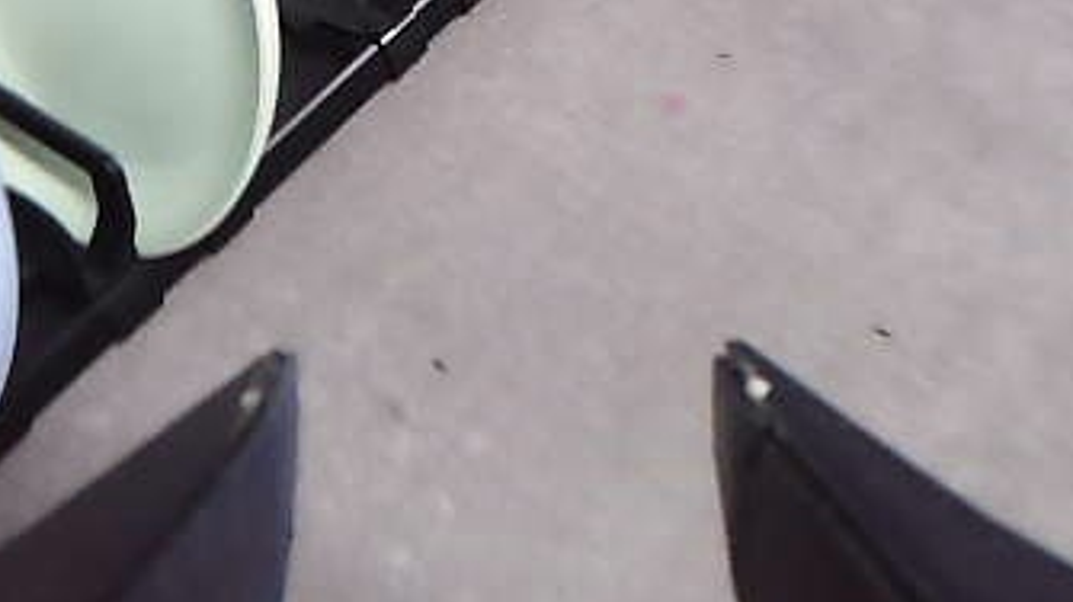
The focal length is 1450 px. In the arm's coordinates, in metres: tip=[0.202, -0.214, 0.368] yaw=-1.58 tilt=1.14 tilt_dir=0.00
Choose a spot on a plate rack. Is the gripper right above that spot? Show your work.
Plate rack: at (110, 193)
Going straight down, the gripper lands: below the image
Offset right in the image ≈ -0.149 m
Offset up in the image ≈ 0.280 m
Image right, in the arm's axes = (cos(yaw), sin(yaw)) = (cos(-1.58), sin(-1.58)) = (-0.009, -1.000)
Image up, in the arm's axes = (-sin(yaw), cos(yaw)) = (1.000, -0.009)
Move = offset right × image right + offset up × image up = -0.149 × (-0.009, -1.000) + 0.280 × (1.000, -0.009) = (0.281, 0.146) m
Target = tip + move = (0.202, -0.214) + (0.281, 0.146) = (0.483, -0.068) m
Distance to move = √(0.281² + 0.146²) = 0.317 m
Lined up (within 0.02 m)? 0.317 ≥ 0.02, so no
